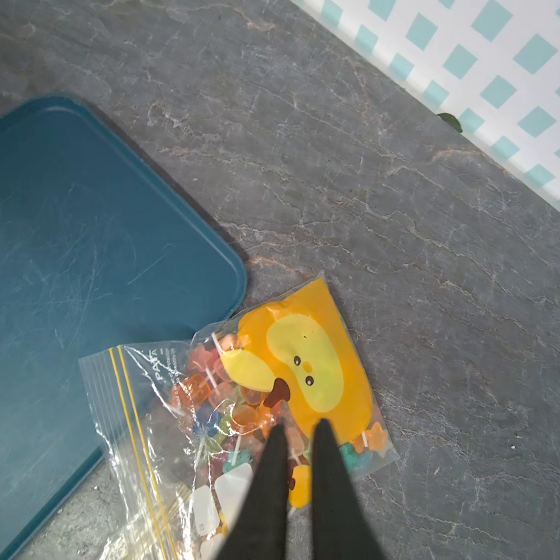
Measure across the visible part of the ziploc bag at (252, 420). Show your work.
Real span ~ 21.9 cm
Edge pixels: (113, 470), (367, 380)
Span in the image = sqrt((367 - 113)**2 + (470 - 380)**2) = 269 px
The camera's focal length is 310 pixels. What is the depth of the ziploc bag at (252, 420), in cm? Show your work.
Distance from the camera = focal length * real span / span in the image = 310 * 21.9 / 269 = 25.2 cm
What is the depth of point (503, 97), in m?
0.41
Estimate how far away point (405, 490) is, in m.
0.29
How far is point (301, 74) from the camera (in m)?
0.39
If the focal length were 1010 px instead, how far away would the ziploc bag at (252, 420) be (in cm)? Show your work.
Distance from the camera = focal length * real span / span in the image = 1010 * 21.9 / 269 = 82.2 cm
